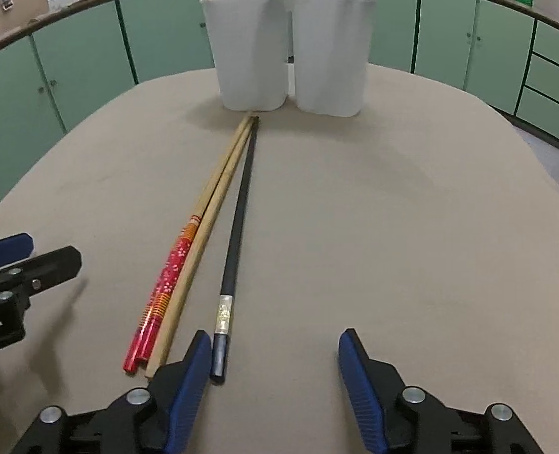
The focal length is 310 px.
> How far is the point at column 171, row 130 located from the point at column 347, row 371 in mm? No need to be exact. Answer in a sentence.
The direct distance between the point at column 171, row 130 and the point at column 347, row 371 works out to 273 millimetres.
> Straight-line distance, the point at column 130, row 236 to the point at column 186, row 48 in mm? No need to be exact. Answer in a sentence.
From the point at column 130, row 236 to the point at column 186, row 48 it is 1654 millimetres.
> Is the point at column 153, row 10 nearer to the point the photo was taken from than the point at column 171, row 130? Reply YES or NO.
NO
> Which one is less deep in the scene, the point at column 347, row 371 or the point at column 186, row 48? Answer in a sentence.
Comparing the point at column 347, row 371 with the point at column 186, row 48, the nearer to the camera is the point at column 347, row 371.
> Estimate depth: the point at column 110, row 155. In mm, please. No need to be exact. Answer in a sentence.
From the lens, the point at column 110, row 155 is about 268 millimetres away.
